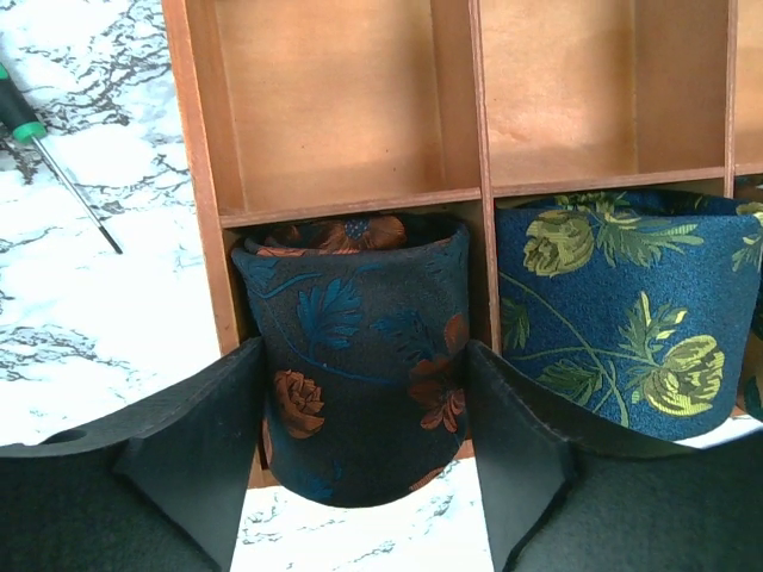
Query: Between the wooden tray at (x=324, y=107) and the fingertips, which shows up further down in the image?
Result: the fingertips
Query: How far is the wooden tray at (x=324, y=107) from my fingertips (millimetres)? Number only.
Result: 96
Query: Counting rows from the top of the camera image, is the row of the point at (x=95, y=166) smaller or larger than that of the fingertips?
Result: smaller
